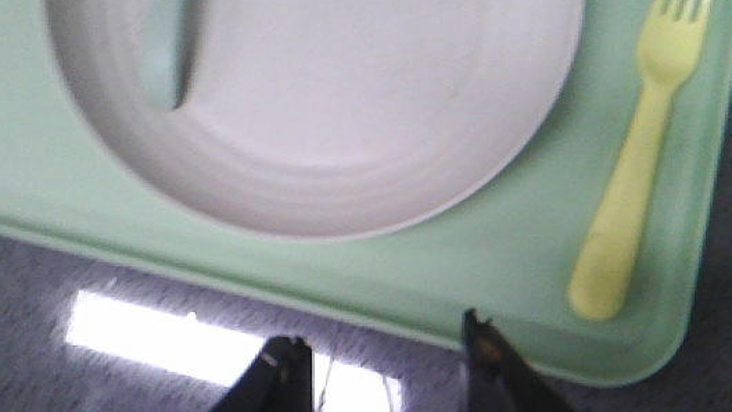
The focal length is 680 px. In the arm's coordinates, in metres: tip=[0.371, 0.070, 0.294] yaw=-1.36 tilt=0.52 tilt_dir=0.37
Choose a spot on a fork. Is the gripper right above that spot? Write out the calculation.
Fork: pixel (673, 35)
Going straight down, the gripper lands at: (423, 336)
Error right in the picture ≈ 0.111 m
Error up in the picture ≈ 0.127 m
Picture right, in the arm's axes = (cos(yaw), sin(yaw)) = (cos(-1.36), sin(-1.36)) = (0.209, -0.978)
Picture up, in the arm's axes = (-sin(yaw), cos(yaw)) = (0.978, 0.209)
Move = error right × picture right + error up × picture up = 0.111 × (0.209, -0.978) + 0.127 × (0.978, 0.209) = (0.147, -0.082) m
Goal = tip + move = (0.371, 0.070) + (0.147, -0.082) = (0.518, -0.012) m
Length of the move = √(0.147² + (-0.082)²) = 0.168 m
Lined up (within 0.02 m)? 0.168 ≥ 0.02, so no
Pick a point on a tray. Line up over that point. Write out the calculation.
Tray: pixel (22, 171)
Going straight down, the gripper lands at: (423, 336)
Error right in the picture ≈ -0.181 m
Error up in the picture ≈ 0.078 m
Picture right, in the arm's axes = (cos(yaw), sin(yaw)) = (cos(-1.36), sin(-1.36)) = (0.209, -0.978)
Picture up, in the arm's axes = (-sin(yaw), cos(yaw)) = (0.978, 0.209)
Move = error right × picture right + error up × picture up = -0.181 × (0.209, -0.978) + 0.078 × (0.978, 0.209) = (0.038, 0.193) m
Goal = tip + move = (0.371, 0.070) + (0.038, 0.193) = (0.409, 0.263) m
Length of the move = √(0.038² + 0.193²) = 0.197 m
Lined up already (within 0.02 m)? 0.197 ≥ 0.02, so no
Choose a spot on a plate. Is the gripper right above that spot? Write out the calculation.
Plate: pixel (386, 24)
Going straight down, the gripper lands at: (423, 336)
Error right in the picture ≈ -0.013 m
Error up in the picture ≈ 0.139 m
Picture right, in the arm's axes = (cos(yaw), sin(yaw)) = (cos(-1.36), sin(-1.36)) = (0.209, -0.978)
Picture up, in the arm's axes = (-sin(yaw), cos(yaw)) = (0.978, 0.209)
Move = error right × picture right + error up × picture up = -0.013 × (0.209, -0.978) + 0.139 × (0.978, 0.209) = (0.133, 0.042) m
Goal = tip + move = (0.371, 0.070) + (0.133, 0.042) = (0.504, 0.112) m
Length of the move = √(0.133² + 0.042²) = 0.139 m
Lined up (within 0.02 m)? 0.139 ≥ 0.02, so no
